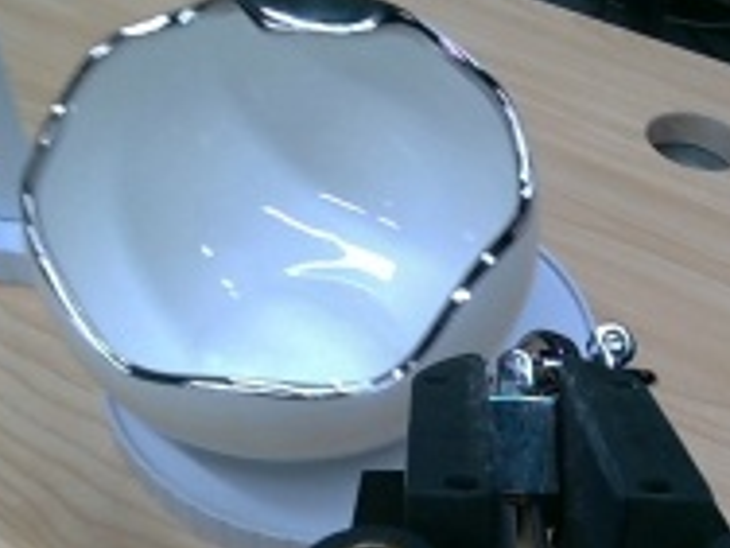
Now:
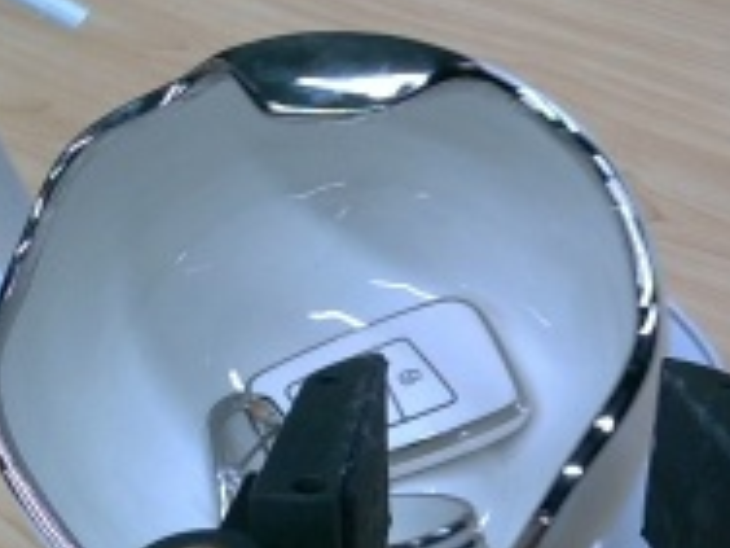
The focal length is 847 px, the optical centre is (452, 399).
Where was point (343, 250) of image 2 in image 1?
[294, 169]
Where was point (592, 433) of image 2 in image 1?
[487, 255]
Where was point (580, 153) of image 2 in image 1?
[486, 88]
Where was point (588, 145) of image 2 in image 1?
[492, 82]
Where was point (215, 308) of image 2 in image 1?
[187, 205]
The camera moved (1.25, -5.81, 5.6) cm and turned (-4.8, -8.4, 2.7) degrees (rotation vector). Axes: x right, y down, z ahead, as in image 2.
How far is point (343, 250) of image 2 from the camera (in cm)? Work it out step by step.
Match in image 1: (294, 169)
Lens distortion: small
With the camera's turn undone = (294, 169) rotated by (4.8, 8.4, -2.7) degrees = (405, 100)
Disparity in y = 100 - 250 = -150 px
Pixels from centre = 100 - 399 = -299 px
Depth = (focal length * move down - pixels from centre * move ahead) / disparity = (847 * (-5.81) - (-299) * 5.6) / (-150) = (-4921.07 - (-1674.4)) / (-150) = -3246.67 / (-150) = 21.6 cm
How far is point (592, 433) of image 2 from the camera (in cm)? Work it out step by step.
Match in image 1: (487, 255)
Lens distortion: small
With the camera's turn undone = (487, 255) rotated by (4.8, 8.4, -2.7) degrees = (606, 173)
Disparity in y = 173 - 433 = -260 px
Pixels from centre = 173 - 399 = -226 px
Depth = (focal length * move down - pixels from centre * move ahead) / disparity = (847 * (-5.81) - (-226) * 5.6) / (-260) = (-4921.07 - (-1265.6)) / (-260) = -3655.47 / (-260) = 14.1 cm
